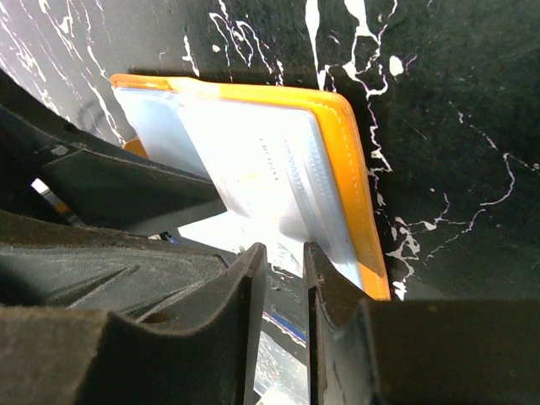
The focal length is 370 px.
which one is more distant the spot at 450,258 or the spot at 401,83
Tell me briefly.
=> My answer is the spot at 450,258.
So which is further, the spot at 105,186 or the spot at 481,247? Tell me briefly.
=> the spot at 105,186
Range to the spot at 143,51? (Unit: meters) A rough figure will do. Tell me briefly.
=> Approximately 0.17 metres.
